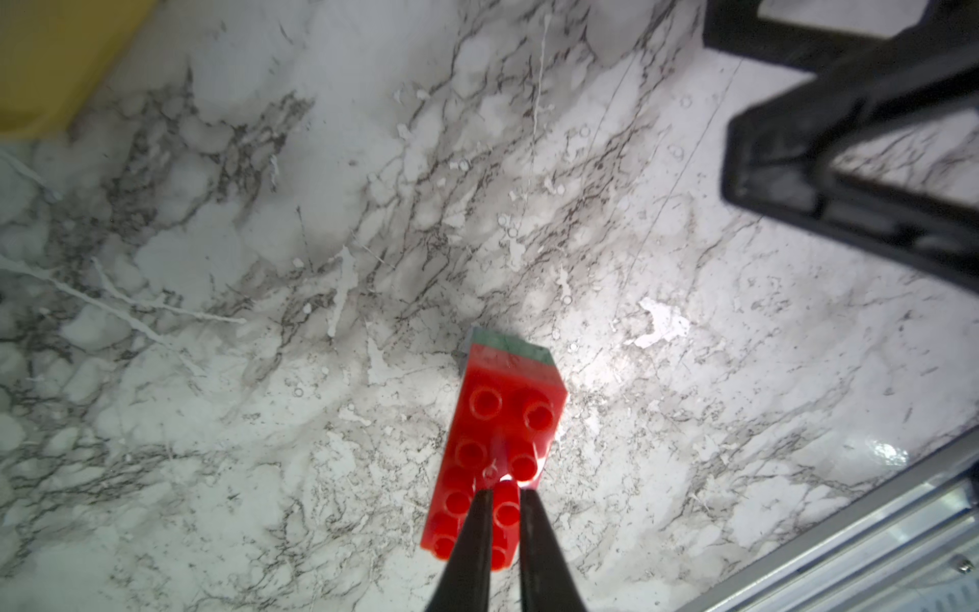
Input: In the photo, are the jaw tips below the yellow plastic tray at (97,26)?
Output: Yes.
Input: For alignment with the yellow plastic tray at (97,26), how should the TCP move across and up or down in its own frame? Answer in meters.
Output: Go 0.178 meters to the left and 0.125 meters up.
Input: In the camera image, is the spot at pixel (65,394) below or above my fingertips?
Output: The spot at pixel (65,394) appears above the fingertips in the camera image.
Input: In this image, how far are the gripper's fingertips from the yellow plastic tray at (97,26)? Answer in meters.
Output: 0.252 meters in a straight line.
